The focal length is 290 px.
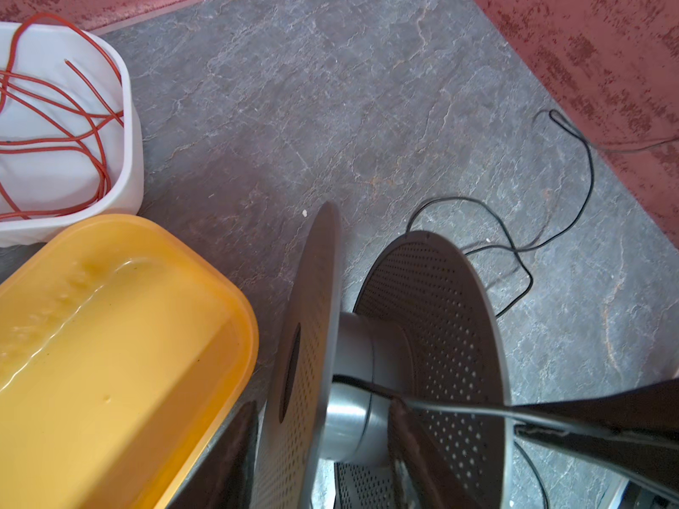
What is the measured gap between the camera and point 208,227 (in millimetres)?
280

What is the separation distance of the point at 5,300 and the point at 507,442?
0.290m

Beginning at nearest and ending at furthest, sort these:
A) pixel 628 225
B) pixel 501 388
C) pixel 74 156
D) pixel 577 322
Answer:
1. pixel 501 388
2. pixel 74 156
3. pixel 577 322
4. pixel 628 225

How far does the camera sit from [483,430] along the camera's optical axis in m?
0.104

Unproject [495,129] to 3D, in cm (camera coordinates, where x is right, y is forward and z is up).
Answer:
(22.1, 42.4, 16.7)

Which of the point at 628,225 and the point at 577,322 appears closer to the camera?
the point at 577,322

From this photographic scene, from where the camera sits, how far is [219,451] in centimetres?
7.0

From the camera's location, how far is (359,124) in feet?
1.186

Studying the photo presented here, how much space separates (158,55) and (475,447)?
424 mm

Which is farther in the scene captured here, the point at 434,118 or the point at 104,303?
the point at 434,118

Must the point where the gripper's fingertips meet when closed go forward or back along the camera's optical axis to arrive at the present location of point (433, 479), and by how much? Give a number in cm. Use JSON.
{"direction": "back", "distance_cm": 2.9}

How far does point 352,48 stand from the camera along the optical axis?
1.274 feet

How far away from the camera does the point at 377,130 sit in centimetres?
36.6

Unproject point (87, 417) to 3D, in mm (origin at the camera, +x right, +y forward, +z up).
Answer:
(-201, 216, -121)

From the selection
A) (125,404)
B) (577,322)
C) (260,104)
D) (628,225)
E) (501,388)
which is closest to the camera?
(501,388)

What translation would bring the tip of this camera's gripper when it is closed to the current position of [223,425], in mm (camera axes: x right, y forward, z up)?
(-93, 146, -86)

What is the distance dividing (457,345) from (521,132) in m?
0.431

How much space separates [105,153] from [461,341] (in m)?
0.336

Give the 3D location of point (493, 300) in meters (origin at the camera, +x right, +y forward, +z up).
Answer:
(0.181, 0.353, -0.051)

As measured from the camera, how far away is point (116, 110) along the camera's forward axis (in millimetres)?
258

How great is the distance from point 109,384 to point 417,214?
0.340 meters

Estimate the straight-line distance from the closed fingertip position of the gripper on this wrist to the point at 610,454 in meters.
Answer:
0.100

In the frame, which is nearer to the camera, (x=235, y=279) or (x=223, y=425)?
(x=223, y=425)

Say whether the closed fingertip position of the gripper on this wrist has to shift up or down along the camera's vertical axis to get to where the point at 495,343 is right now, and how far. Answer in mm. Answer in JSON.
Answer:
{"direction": "up", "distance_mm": 20}

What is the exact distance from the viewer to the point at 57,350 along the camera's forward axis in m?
0.219

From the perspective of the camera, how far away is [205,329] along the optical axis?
0.255 meters

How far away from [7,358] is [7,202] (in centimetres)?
12.2
